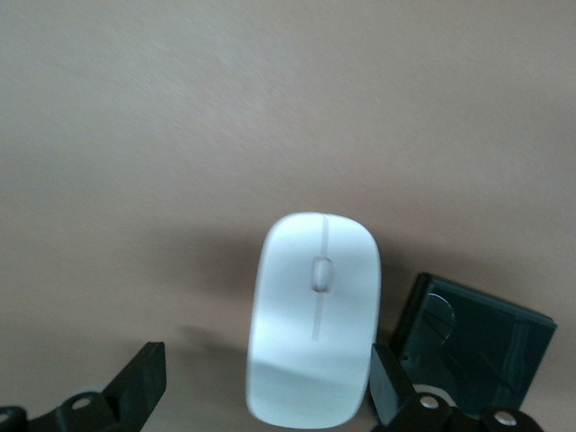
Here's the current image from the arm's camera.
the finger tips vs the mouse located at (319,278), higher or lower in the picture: Lower.
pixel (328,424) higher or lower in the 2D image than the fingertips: Lower.
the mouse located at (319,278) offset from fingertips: Right 2 centimeters, then up 3 centimeters, then forward 0 centimeters.
